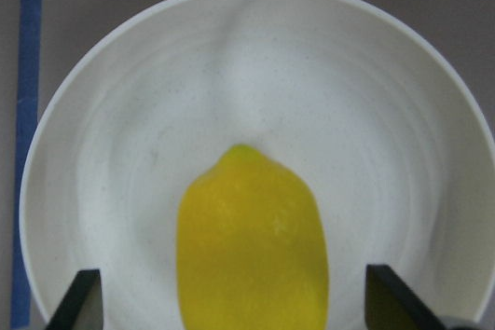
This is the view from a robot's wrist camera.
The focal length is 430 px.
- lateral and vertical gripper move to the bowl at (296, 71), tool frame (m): right by 0.031 / up by 0.075
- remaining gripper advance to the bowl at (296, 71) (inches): 1.4
